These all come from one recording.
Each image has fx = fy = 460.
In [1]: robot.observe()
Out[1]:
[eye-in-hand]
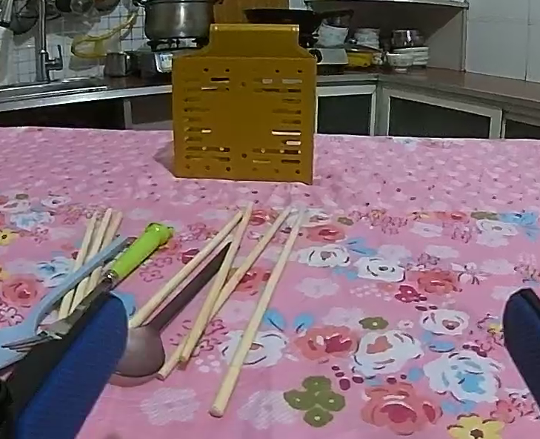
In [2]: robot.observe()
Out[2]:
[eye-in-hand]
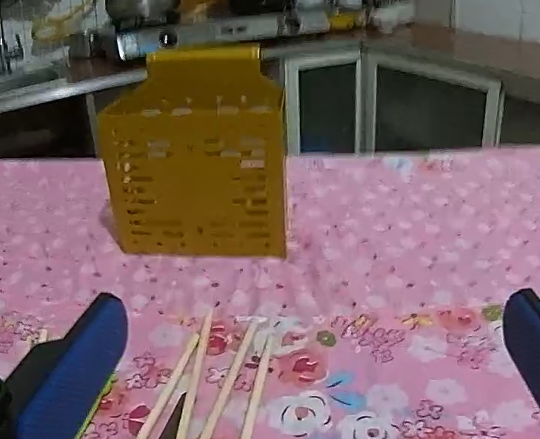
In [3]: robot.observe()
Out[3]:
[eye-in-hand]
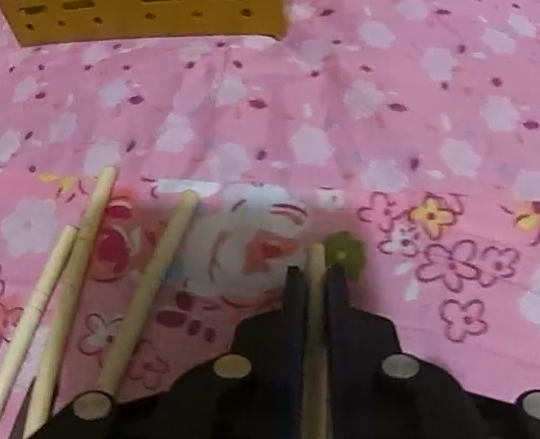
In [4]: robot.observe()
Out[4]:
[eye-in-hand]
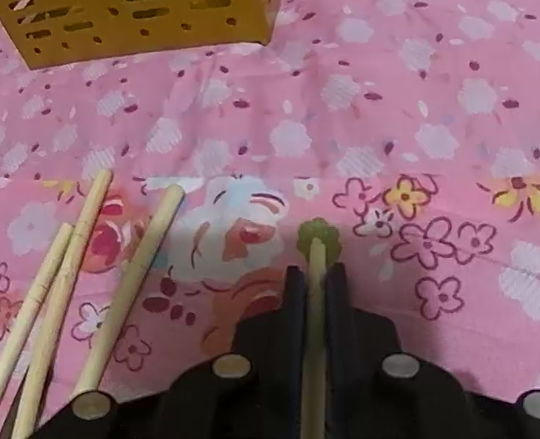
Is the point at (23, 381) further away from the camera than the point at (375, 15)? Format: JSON {"value": false}
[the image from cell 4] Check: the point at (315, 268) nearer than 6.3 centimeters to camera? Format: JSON {"value": false}
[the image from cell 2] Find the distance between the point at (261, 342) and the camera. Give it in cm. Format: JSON {"value_cm": 30.7}
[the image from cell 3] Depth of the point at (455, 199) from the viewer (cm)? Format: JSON {"value_cm": 13.6}
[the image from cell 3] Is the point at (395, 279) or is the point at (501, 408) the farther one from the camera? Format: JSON {"value": "point at (395, 279)"}
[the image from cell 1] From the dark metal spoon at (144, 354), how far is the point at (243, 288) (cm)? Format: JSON {"value_cm": 9.3}
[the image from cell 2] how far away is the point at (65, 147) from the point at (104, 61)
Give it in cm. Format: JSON {"value_cm": 30.8}
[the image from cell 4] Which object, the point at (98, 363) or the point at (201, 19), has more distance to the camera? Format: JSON {"value": "point at (201, 19)"}
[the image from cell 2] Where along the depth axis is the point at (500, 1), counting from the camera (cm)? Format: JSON {"value_cm": 145.4}
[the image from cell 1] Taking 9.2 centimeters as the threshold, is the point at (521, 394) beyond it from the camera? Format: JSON {"value": true}
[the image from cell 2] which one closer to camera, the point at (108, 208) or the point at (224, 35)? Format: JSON {"value": "point at (108, 208)"}
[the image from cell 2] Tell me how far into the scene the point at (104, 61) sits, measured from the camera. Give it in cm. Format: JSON {"value_cm": 128.1}
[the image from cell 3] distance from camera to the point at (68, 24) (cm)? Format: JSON {"value_cm": 19.4}
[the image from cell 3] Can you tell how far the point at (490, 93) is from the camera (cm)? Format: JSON {"value_cm": 15.4}
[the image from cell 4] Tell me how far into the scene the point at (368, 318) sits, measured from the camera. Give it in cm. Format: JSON {"value_cm": 9.8}
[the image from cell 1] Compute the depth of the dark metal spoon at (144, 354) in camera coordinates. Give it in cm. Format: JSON {"value_cm": 21.0}
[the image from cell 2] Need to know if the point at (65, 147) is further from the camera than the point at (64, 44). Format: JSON {"value": false}
